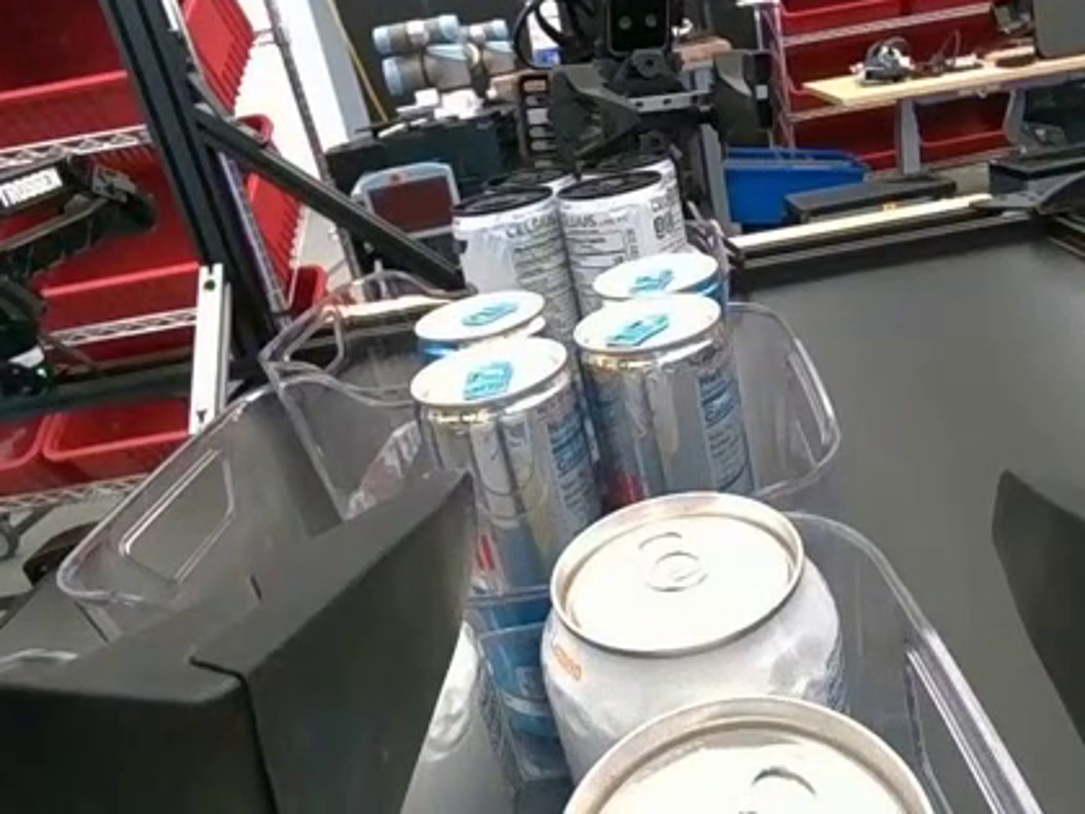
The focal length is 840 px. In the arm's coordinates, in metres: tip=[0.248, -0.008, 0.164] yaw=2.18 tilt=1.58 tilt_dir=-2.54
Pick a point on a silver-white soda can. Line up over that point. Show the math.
Silver-white soda can: pixel (740, 753)
Spot straight below the gripper: (787, 792)
Error right in the picture ≈ -0.007 m
Error up in the picture ≈ 0.009 m
Picture right, in the arm's axes = (cos(yaw), sin(yaw)) = (cos(2.18), sin(2.18)) = (-0.572, 0.820)
Picture up, in the arm's axes = (-sin(yaw), cos(yaw)) = (-0.820, -0.572)
Move = error right * picture right + error up * picture up = -0.007 * (-0.572, 0.820) + 0.009 * (-0.820, -0.572) = (-0.003, -0.011) m
Goal = tip + move = (0.248, -0.008) + (-0.003, -0.011) = (0.245, -0.019) m
Length of the move = sqrt((-0.003)^2 + (-0.011)^2) = 0.011 m
Already lined up (within 0.02 m)? 0.011 < 0.02, so yes
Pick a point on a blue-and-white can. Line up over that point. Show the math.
Blue-and-white can: pixel (652, 344)
Spot straight below the gripper: (787, 792)
Error right in the picture ≈ -0.020 m
Error up in the picture ≈ 0.166 m
Picture right, in the arm's axes = (cos(yaw), sin(yaw)) = (cos(2.18), sin(2.18)) = (-0.572, 0.820)
Picture up, in the arm's axes = (-sin(yaw), cos(yaw)) = (-0.820, -0.572)
Move = error right * picture right + error up * picture up = -0.020 * (-0.572, 0.820) + 0.166 * (-0.820, -0.572) = (-0.125, -0.111) m
Goal = tip + move = (0.248, -0.008) + (-0.125, -0.111) = (0.123, -0.119) m
Length of the move = sqrt((-0.125)^2 + (-0.111)^2) = 0.167 m
Already lined up (within 0.02 m)? 0.167 >= 0.02, so no
